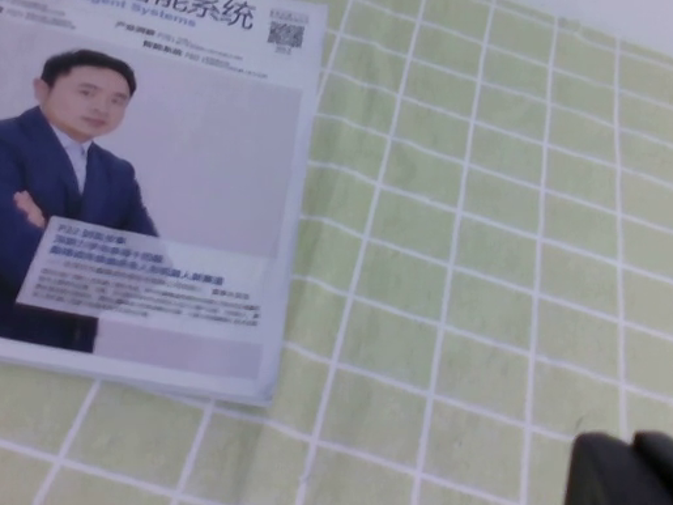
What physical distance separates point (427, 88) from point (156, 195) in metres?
0.197

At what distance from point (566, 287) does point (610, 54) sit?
224 mm

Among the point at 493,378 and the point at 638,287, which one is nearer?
the point at 493,378

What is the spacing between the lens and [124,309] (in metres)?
0.349

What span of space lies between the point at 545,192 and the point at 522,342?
0.111 meters

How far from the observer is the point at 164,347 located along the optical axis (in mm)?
343

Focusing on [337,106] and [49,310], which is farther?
[337,106]

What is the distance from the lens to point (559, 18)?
583mm

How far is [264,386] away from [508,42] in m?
0.325

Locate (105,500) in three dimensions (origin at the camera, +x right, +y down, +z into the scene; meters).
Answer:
(-0.088, 0.095, 0.299)

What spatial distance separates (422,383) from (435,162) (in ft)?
0.486

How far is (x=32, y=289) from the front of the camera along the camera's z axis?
0.343 meters

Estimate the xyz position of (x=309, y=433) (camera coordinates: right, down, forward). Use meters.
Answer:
(-0.012, 0.078, 0.337)

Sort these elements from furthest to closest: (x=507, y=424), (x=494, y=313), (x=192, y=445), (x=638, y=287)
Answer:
1. (x=638, y=287)
2. (x=494, y=313)
3. (x=507, y=424)
4. (x=192, y=445)

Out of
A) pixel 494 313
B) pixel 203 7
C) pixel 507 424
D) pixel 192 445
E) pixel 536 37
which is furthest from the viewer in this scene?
pixel 536 37

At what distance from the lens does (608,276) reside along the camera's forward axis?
443 mm

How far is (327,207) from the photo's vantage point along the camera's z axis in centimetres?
41.9

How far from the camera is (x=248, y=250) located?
38.7 centimetres

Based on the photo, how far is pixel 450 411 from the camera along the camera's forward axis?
0.363 m

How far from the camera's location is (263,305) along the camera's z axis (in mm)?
369

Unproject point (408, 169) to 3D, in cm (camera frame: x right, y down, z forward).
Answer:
(4.1, -4.7, 45.3)

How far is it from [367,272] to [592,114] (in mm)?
222

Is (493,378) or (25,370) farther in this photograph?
(493,378)
